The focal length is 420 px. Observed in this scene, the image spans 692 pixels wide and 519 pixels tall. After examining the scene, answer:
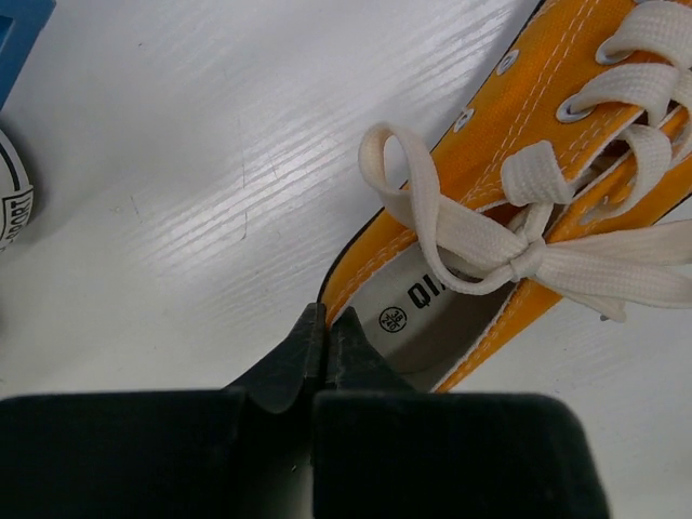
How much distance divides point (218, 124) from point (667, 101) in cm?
14.8

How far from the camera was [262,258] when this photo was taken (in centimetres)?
18.7

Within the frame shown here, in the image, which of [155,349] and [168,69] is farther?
[155,349]

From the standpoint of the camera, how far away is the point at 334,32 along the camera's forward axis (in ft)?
0.51

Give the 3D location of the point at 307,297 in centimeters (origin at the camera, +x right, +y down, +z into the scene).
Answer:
(-1.9, 1.5, 19.1)

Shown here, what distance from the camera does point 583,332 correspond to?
0.18m

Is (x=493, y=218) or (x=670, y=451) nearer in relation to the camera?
(x=493, y=218)

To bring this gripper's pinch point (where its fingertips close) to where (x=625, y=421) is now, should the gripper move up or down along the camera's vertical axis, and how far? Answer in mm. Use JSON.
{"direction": "down", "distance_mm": 56}

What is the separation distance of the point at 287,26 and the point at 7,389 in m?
0.23

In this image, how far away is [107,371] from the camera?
214 mm

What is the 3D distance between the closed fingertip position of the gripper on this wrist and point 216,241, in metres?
0.07

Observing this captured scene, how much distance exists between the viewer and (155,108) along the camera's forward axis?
171 millimetres

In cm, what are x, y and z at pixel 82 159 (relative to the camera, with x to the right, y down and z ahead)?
(-11.5, -4.6, 18.1)

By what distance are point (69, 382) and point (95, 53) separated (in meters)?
0.16

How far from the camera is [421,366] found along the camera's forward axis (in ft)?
0.47

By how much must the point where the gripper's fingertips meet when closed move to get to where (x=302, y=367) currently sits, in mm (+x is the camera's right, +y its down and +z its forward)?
(-4, 5, -61)

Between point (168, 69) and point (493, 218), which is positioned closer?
point (493, 218)

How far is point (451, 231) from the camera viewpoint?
10.8 centimetres

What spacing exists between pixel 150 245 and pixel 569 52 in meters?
0.17

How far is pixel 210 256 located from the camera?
189 millimetres

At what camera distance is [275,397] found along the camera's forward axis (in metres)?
0.07

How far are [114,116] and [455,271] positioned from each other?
153 millimetres

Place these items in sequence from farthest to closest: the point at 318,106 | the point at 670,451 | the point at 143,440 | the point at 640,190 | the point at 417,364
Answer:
the point at 670,451, the point at 318,106, the point at 417,364, the point at 640,190, the point at 143,440

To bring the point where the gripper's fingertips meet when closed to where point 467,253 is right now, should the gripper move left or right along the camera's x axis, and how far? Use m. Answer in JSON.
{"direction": "right", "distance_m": 0.036}

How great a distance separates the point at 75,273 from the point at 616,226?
0.22 metres

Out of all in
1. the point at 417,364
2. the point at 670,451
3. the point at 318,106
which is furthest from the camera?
the point at 670,451

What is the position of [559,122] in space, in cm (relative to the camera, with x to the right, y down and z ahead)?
(5.3, -3.6, 10.6)
